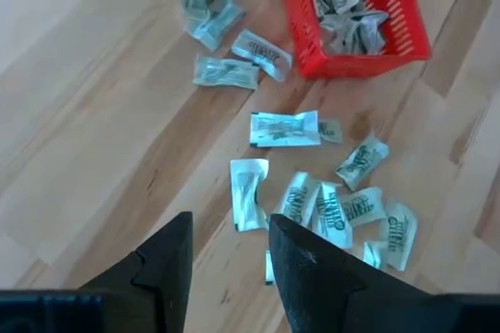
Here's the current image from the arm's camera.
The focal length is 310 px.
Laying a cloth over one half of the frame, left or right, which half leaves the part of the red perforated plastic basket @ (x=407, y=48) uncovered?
Left
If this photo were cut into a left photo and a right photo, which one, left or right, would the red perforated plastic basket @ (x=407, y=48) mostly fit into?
Right
